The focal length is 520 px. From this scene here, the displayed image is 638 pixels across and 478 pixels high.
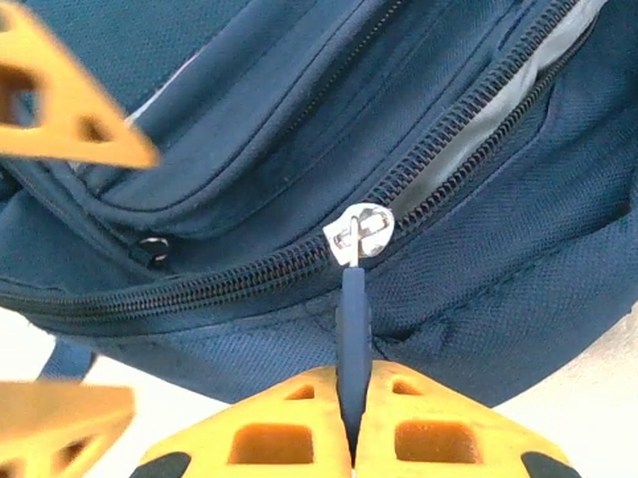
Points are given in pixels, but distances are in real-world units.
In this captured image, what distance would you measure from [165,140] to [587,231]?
121 mm

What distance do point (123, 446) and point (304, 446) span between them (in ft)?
0.598

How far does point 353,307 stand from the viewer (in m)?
0.077

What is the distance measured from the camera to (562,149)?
128 mm

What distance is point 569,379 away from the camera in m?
0.167

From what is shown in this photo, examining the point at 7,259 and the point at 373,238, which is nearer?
the point at 373,238

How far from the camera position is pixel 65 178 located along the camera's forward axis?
0.524 ft

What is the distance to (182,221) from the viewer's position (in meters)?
0.154

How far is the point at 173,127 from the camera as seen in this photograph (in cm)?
15.9

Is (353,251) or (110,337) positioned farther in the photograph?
(110,337)

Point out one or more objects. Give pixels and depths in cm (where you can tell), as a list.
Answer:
- silver slider (359,233): 8.8 cm
- pale grey strip (556,45)

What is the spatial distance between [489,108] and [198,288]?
7.2cm

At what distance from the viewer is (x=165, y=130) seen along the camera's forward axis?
16.0 centimetres

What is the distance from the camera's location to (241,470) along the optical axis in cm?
6.3

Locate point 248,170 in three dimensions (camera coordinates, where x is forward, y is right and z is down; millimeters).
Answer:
(147, -20, -19)

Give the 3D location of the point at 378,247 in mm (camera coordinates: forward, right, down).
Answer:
(90, 10, 1)

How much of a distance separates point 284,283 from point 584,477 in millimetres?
120
